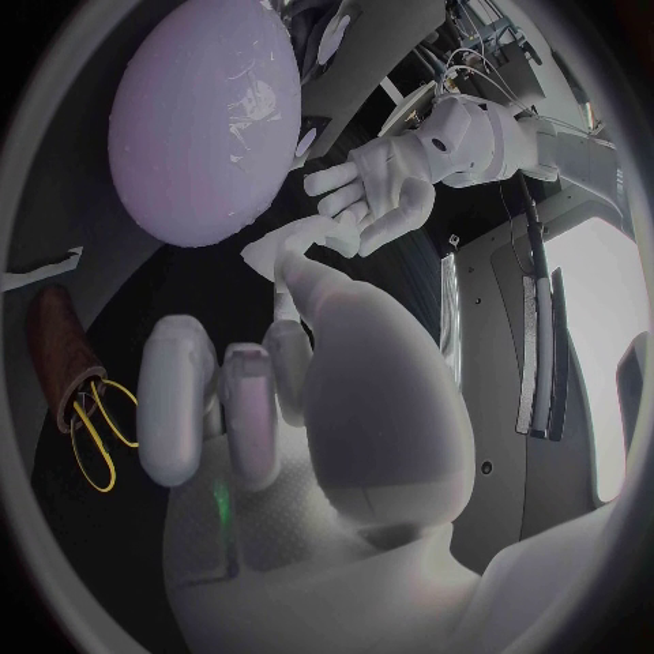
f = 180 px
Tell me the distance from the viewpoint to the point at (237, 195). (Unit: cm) 10.3
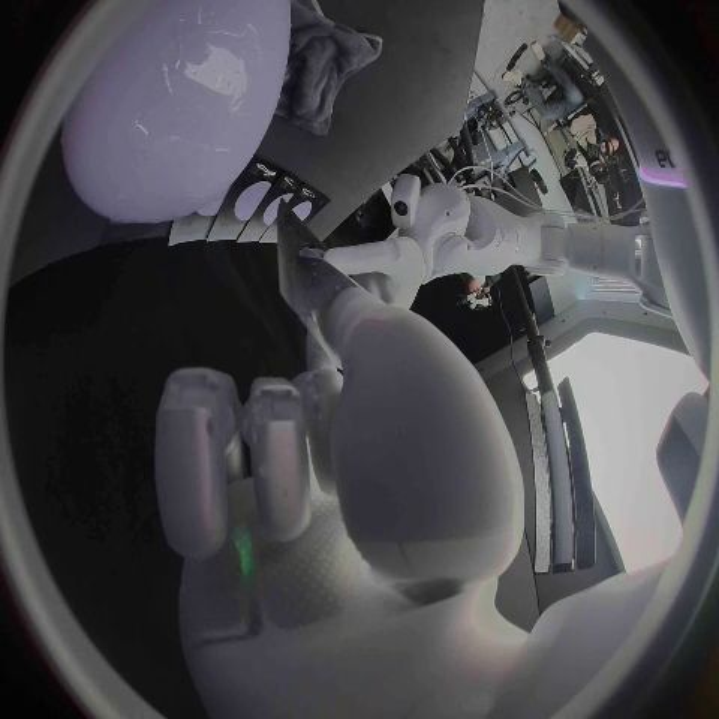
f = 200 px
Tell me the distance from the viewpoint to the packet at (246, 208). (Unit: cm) 30.6
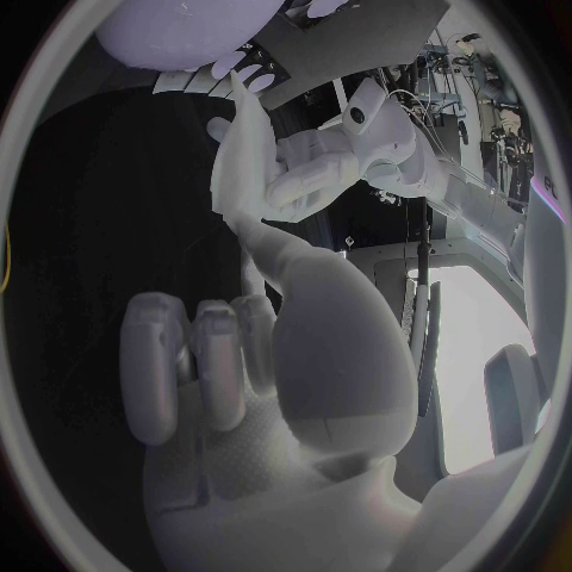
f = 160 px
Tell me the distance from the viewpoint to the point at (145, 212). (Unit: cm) 41.5
